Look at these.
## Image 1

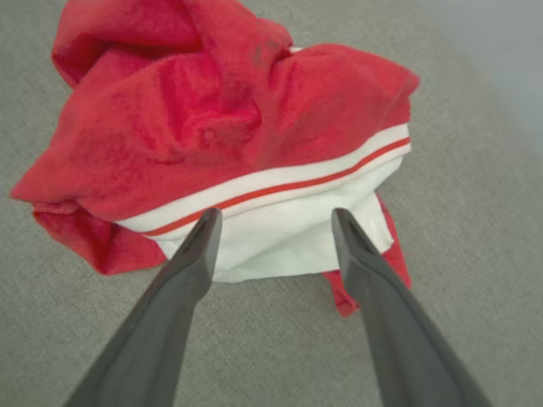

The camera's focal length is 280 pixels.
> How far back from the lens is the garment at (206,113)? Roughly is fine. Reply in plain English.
The estimated depth of the garment at (206,113) from the camera is 11 centimeters.
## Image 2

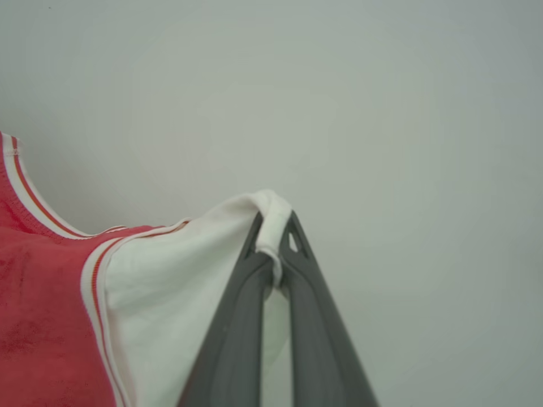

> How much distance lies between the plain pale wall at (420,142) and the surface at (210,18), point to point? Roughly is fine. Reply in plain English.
The 3D distance between the plain pale wall at (420,142) and the surface at (210,18) comes to 26 centimeters.
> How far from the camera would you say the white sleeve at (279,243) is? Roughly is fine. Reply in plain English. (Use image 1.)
Along the camera's viewing axis, the white sleeve at (279,243) is 14 centimeters out.
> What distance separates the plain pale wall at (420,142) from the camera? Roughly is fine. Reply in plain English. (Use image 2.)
The distance from the camera to the plain pale wall at (420,142) comes out to 29 centimeters.
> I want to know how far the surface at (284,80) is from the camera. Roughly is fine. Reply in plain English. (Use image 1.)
The z-distance from the camera to the surface at (284,80) is 11 centimeters.
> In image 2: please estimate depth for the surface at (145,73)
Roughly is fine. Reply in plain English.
The surface at (145,73) has a depth from the camera of 30 centimeters.
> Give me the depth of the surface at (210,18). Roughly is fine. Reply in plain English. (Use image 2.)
From the lens, the surface at (210,18) is about 28 centimeters away.
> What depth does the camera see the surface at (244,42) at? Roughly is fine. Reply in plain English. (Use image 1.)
The scene depth at the surface at (244,42) is 10 centimeters.
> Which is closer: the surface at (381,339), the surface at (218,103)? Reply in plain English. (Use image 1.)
When the surface at (381,339) and the surface at (218,103) are compared by distance to the camera, the closer is the surface at (381,339).
